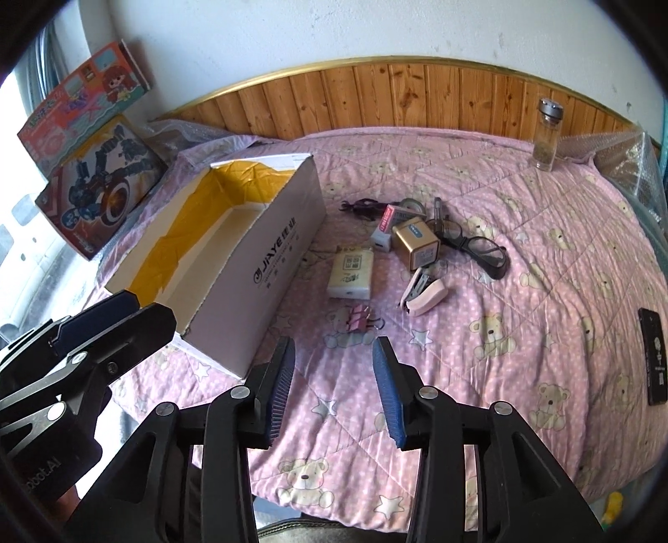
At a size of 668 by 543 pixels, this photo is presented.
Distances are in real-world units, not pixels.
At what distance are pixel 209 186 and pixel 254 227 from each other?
26.9 centimetres

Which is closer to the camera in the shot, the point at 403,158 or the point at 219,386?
the point at 219,386

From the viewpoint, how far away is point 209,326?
22.1 centimetres

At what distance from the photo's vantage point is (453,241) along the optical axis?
0.324 meters

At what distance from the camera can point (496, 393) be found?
21.3cm

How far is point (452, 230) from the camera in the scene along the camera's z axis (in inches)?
14.33

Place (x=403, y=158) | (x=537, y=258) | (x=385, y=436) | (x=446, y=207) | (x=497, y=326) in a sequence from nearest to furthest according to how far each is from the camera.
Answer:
1. (x=385, y=436)
2. (x=497, y=326)
3. (x=537, y=258)
4. (x=446, y=207)
5. (x=403, y=158)

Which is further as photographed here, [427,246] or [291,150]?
[291,150]

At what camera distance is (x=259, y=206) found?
19.17 inches

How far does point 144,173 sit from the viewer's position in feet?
2.211

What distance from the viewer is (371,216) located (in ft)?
1.371

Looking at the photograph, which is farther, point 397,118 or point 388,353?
point 397,118

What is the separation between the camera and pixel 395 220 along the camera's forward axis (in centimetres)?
33.4

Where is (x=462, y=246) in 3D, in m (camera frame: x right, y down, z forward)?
(0.180, -0.042, 0.317)

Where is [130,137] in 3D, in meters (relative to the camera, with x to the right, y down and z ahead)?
(-0.707, -0.493, 0.598)

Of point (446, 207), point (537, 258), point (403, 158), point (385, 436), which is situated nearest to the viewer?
point (385, 436)

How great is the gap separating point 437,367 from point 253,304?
21.8 centimetres

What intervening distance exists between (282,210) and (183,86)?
78.6cm

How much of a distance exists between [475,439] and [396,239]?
11.56 inches

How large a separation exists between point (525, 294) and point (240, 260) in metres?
0.356

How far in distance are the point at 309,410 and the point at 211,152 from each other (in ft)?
2.641

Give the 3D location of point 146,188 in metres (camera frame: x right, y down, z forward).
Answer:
(-0.643, -0.310, 0.692)

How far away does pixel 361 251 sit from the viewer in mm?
343
